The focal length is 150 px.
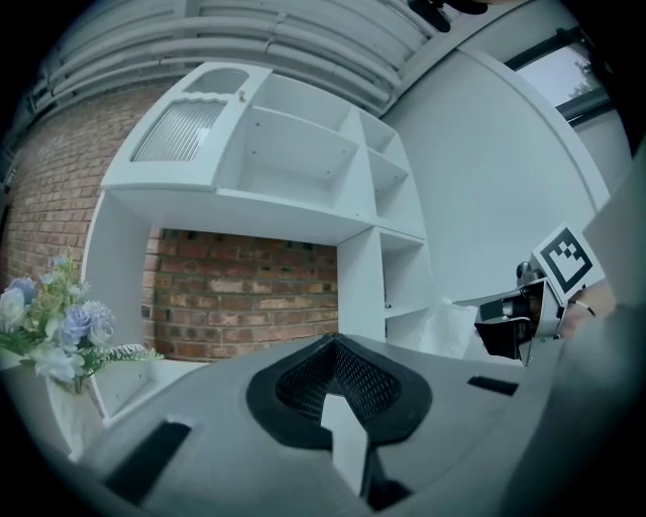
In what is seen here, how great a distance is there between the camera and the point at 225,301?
0.458 metres

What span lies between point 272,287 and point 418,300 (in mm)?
562

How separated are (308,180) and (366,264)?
17.37 inches

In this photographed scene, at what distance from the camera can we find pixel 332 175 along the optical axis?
0.619 meters

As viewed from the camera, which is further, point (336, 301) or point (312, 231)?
point (336, 301)

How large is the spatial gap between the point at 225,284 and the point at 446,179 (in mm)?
1219

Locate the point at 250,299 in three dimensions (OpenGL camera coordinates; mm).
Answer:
(-268, -145, -497)

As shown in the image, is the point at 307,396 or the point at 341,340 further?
the point at 341,340

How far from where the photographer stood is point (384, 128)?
624 millimetres

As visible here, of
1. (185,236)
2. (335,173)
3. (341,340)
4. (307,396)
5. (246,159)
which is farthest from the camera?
(335,173)

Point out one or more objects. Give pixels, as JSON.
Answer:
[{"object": "tissue", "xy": [449, 326]}]

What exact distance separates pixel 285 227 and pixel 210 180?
23.3cm

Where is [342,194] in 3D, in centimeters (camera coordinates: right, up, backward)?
(6.2, 24.7, -56.1)

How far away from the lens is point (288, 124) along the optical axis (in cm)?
37.5

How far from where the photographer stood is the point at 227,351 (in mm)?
424

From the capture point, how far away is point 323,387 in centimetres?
8.7

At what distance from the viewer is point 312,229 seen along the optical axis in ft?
1.474

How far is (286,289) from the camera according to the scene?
0.559m
